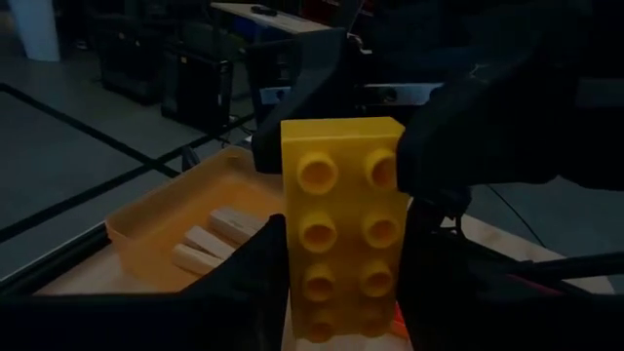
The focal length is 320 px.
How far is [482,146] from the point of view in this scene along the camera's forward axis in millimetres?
84

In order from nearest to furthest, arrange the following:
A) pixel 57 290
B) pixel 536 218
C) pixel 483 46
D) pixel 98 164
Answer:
pixel 483 46, pixel 57 290, pixel 98 164, pixel 536 218

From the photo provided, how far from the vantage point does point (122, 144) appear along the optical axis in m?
1.994

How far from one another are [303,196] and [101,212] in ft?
5.765

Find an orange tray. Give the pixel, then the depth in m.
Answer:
(146, 219), 0.414 m

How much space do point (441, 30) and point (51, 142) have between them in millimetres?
2366

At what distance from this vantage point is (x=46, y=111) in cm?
211.0

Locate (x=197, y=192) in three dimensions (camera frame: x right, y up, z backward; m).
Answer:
(-0.183, -0.022, -0.494)

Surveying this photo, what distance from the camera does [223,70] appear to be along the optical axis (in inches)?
85.24

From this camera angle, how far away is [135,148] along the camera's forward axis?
1.995 metres

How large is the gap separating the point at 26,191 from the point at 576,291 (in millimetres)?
2071

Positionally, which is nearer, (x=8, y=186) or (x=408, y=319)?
(x=408, y=319)

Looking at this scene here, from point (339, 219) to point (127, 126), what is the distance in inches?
99.00

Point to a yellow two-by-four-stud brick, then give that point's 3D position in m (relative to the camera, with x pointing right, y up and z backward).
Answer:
[342, 224], at (0.007, -0.012, -0.081)

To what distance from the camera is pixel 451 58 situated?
4.88 inches

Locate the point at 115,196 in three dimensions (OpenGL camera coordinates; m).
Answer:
(-1.021, -0.094, -1.610)

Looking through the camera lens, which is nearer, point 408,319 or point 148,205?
point 408,319

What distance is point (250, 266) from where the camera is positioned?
0.069 metres

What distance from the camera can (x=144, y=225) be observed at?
414mm
